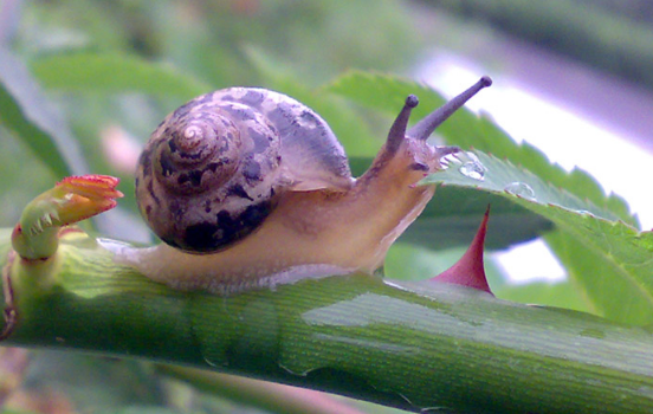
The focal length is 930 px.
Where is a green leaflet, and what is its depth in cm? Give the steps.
Position in the image: (115, 75)
Opposite edges: (32, 65), (212, 89)
Span in the image = √((212 − 32)² + (89 − 65)²) = 182 px
Actual span ≈ 2.3 cm
Depth = focal length × actual span / span in the image = 930 × 2.3 / 182 = 11.8 cm
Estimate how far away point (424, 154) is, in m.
0.084
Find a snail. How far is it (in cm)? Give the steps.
Position in the image: (273, 191)
Opposite edges: (142, 208), (454, 151)
Span in the image = √((454 − 142)² + (208 − 151)²) = 317 px
Actual span ≈ 2.8 cm
Depth = focal length × actual span / span in the image = 930 × 2.8 / 317 = 8.2 cm
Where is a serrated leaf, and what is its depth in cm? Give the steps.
Position in the image: (474, 135)
Opposite edges: (347, 73), (635, 218)
Span in the image = √((635 − 347)² + (218 − 73)²) = 322 px
Actual span ≈ 3.0 cm
Depth = focal length × actual span / span in the image = 930 × 3.0 / 322 = 8.7 cm
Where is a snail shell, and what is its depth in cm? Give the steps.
Position in the image: (233, 166)
Opposite edges: (138, 204), (328, 128)
Span in the image = √((328 − 138)² + (204 − 128)²) = 205 px
Actual span ≈ 1.8 cm
Depth = focal length × actual span / span in the image = 930 × 1.8 / 205 = 8.2 cm
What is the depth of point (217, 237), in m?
0.079
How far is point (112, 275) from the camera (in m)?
0.071
